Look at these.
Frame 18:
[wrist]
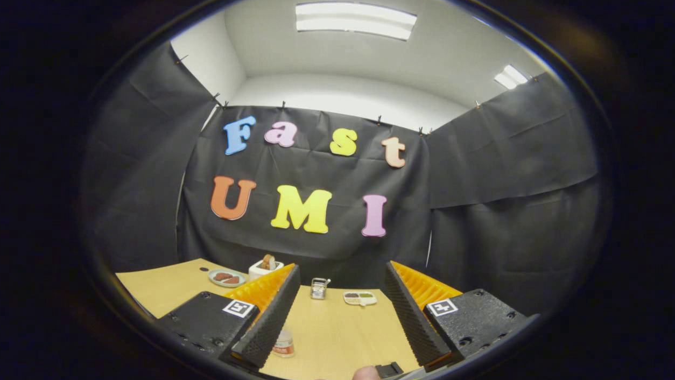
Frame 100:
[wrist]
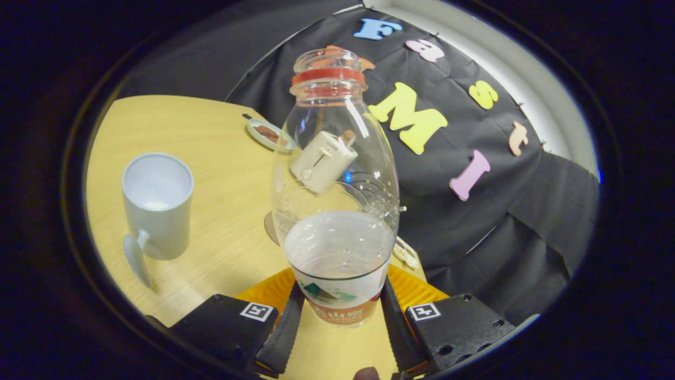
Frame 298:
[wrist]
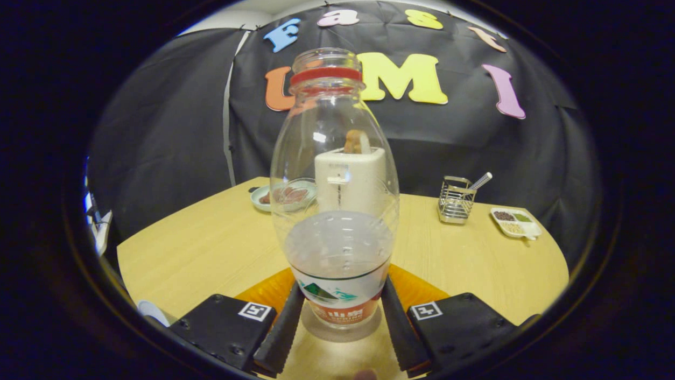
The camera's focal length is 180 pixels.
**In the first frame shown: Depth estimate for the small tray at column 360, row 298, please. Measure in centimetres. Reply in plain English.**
The range from the camera to the small tray at column 360, row 298 is 67.7 centimeters.

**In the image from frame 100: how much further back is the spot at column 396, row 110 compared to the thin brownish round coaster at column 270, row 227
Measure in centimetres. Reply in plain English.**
Seen from the camera, the spot at column 396, row 110 lies further off than the thin brownish round coaster at column 270, row 227 by about 46.7 centimeters.

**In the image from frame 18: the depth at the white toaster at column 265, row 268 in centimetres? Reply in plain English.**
Measured from the camera, the white toaster at column 265, row 268 is 67.8 centimeters away.

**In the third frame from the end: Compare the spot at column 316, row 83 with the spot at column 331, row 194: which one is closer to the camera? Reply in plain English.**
Weighing the spot at column 316, row 83 against the spot at column 331, row 194 for camera distance, the nearer is the spot at column 331, row 194.

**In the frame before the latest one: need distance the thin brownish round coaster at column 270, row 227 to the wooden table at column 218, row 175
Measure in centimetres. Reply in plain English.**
Going straight from the thin brownish round coaster at column 270, row 227 to the wooden table at column 218, row 175 covers 17.6 centimeters.

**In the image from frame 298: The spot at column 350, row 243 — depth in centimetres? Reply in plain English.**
Seen from the camera, the spot at column 350, row 243 lies at a depth of 7.7 centimeters.

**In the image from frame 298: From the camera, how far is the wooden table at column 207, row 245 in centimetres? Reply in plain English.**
Relative to the camera, the wooden table at column 207, row 245 sits at a depth of 29.3 centimeters.

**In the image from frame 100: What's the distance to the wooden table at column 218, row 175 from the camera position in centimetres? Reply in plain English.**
Relative to the camera, the wooden table at column 218, row 175 sits at a depth of 30.9 centimeters.

